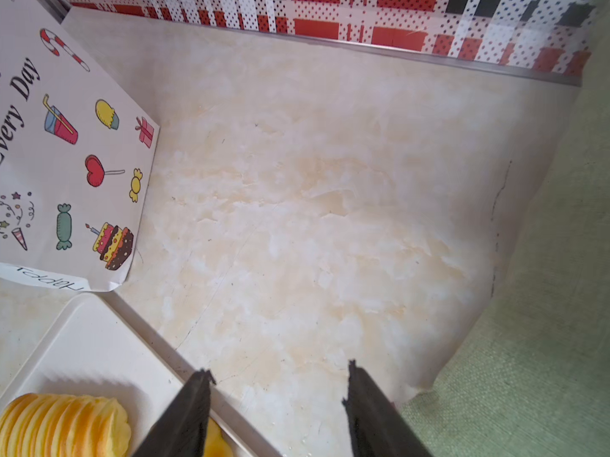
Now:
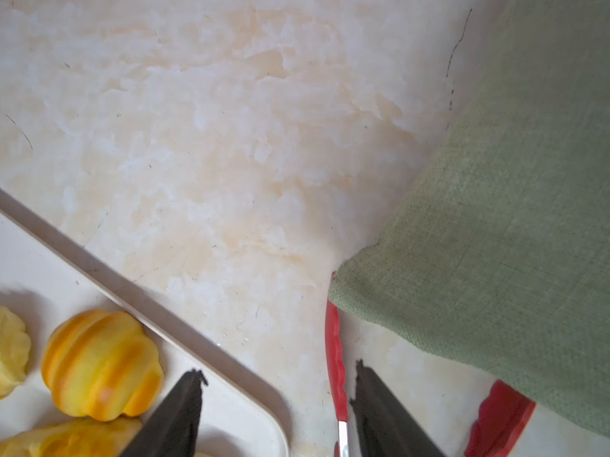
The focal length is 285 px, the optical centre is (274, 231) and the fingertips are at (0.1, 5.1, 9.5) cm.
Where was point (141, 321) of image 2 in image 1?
[218, 424]
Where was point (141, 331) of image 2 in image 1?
[221, 436]
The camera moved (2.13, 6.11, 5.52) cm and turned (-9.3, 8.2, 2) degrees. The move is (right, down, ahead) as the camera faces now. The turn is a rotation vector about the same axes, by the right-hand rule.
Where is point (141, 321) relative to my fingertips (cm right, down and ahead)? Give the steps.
Same point in image 1: (218, 424)
Lens distortion: small, but non-square pixels can throw off triangulation
Depth ≈ 22.7 cm
Right of the camera ≈ -10.6 cm
Down from the camera ≈ 6.7 cm
Offset = (right, down, depth) − fingertips = (-10.6, 6.7, 22.7) − (0.1, 5.1, 9.5) = (-10.7, 1.6, 13.2) cm
Between the fingers? no
